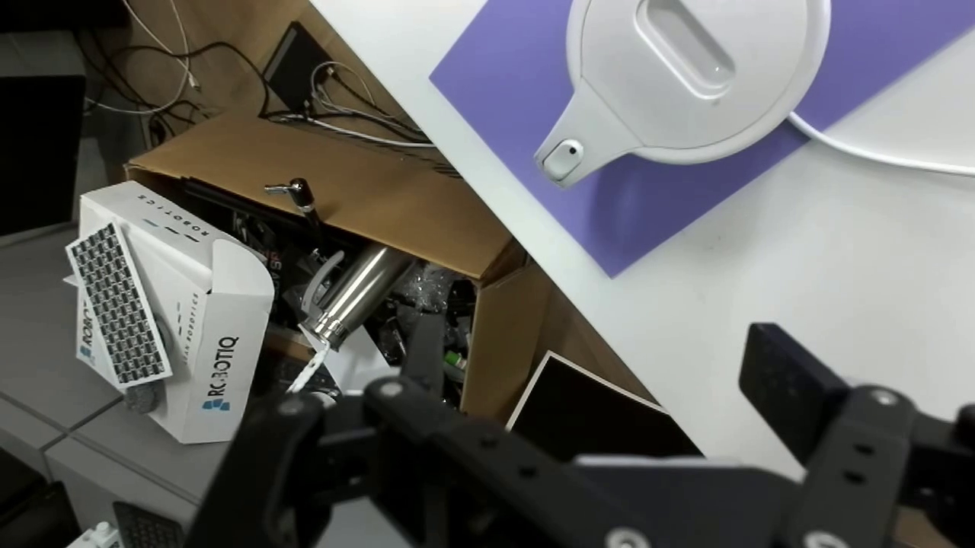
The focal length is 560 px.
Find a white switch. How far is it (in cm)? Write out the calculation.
Position in the image: (564, 158)
Edges: (546, 175), (579, 143)
Apparent size = √((579 − 546)² + (175 − 143)²) = 46 px
True size ≈ 2.8 cm
Depth = focal length × true size ÷ apparent size = 560 × 2.8 ÷ 46 = 34.1 cm
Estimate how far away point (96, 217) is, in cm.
102.0
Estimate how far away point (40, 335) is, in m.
1.39
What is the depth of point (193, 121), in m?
1.62
